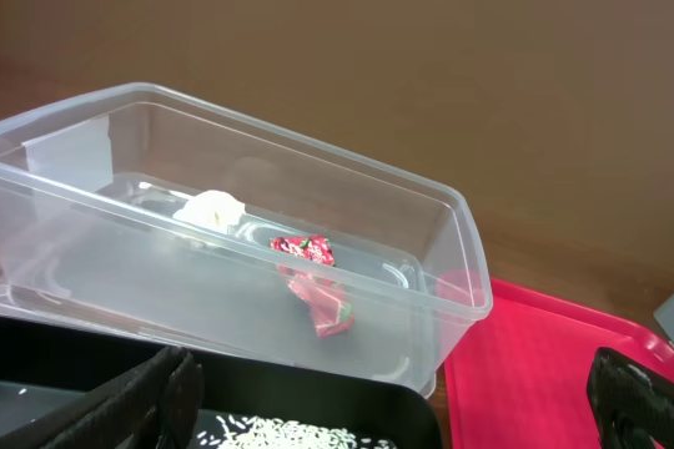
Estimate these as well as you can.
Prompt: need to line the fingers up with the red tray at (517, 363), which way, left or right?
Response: right

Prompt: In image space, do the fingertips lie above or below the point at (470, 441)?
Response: above

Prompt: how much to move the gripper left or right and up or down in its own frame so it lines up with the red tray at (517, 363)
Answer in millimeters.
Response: right by 113, down by 206

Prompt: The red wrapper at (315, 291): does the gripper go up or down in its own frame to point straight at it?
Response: down

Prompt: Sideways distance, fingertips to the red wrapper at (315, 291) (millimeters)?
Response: left by 47

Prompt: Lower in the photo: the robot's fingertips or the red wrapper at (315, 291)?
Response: the robot's fingertips

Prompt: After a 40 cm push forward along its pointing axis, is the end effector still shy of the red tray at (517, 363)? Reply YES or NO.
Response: NO

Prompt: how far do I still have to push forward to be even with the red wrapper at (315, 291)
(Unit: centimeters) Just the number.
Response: 13

